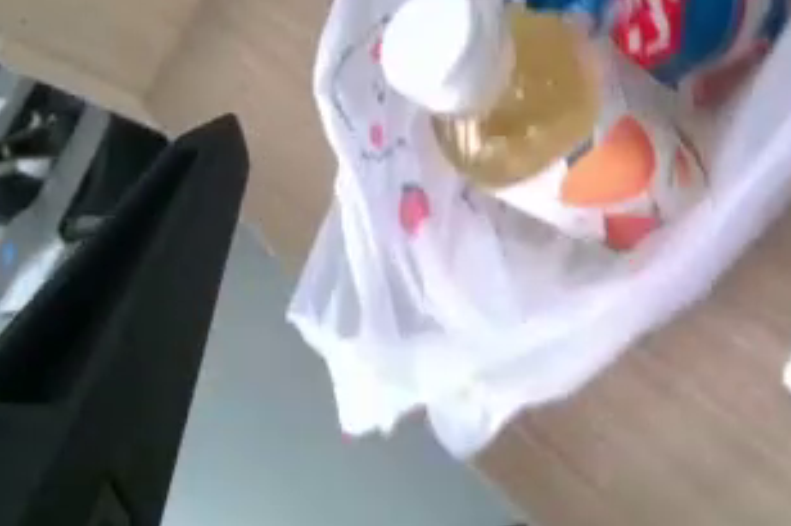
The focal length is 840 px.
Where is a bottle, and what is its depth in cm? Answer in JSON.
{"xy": [553, 132], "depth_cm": 30.4}
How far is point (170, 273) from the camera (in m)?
0.10
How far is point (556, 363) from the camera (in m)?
0.34
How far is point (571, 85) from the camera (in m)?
0.30
